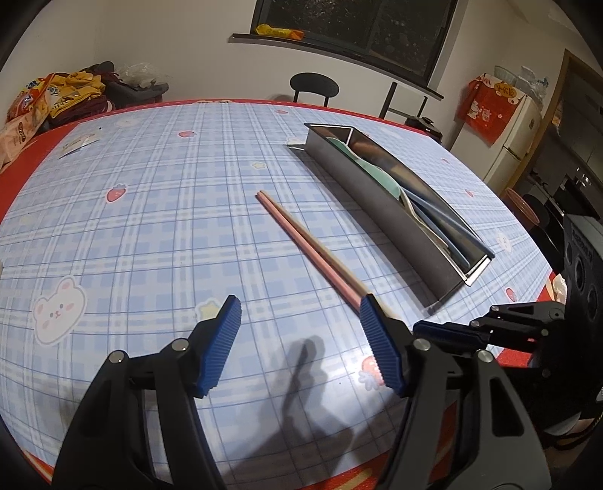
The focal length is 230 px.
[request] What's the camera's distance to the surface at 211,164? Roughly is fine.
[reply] 10 inches
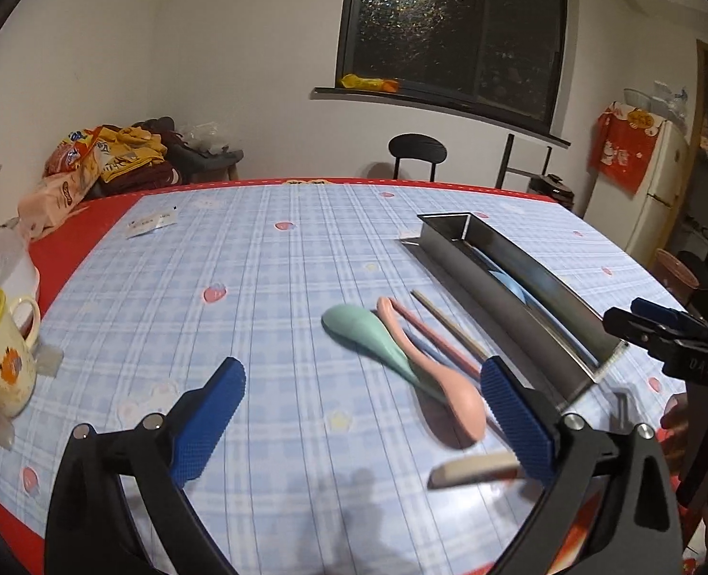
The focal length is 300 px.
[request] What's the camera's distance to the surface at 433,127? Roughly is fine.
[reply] 48 inches
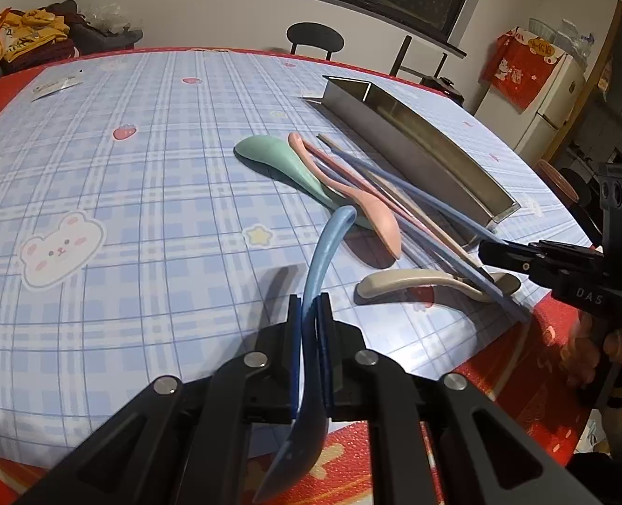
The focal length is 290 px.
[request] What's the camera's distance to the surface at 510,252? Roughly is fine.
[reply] 7 inches
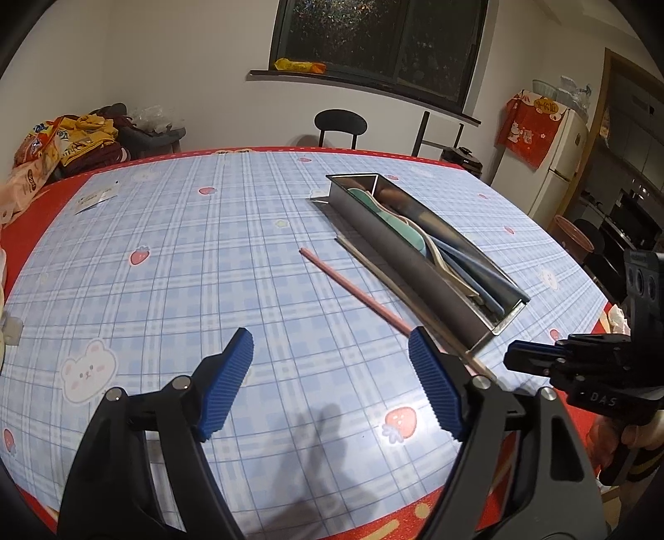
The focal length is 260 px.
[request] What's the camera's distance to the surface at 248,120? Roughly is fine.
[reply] 42 inches
